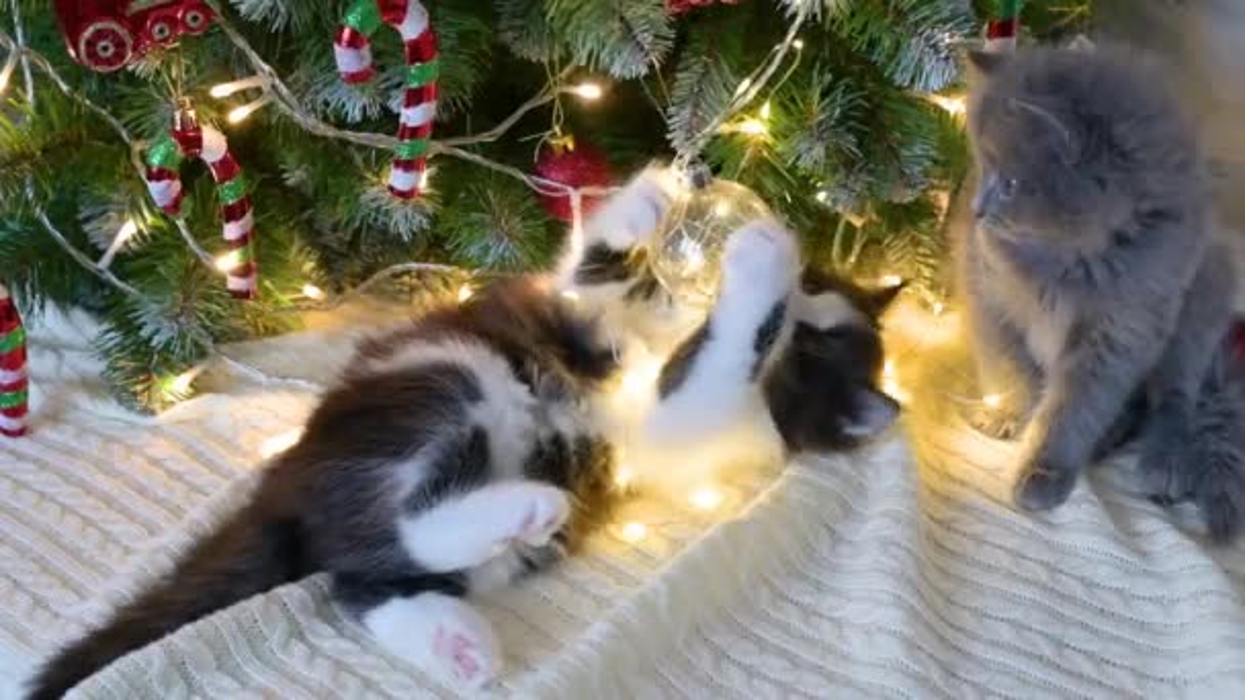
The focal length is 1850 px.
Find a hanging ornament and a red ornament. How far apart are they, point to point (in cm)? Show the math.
Hanging ornament: pixel (226, 191), depth ≈ 108.8 cm
Red ornament: pixel (572, 172), depth ≈ 117.3 cm
Gap across the image ≈ 20.2 cm
Depth gap = 117.3 - 108.8 = 8.5 cm
Total distance = √(gap across the image² + depth gap²) = √(20.2² + 8.5²) = 21.9 cm
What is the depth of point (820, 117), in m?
1.093
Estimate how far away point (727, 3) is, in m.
1.093
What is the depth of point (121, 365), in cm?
115.4
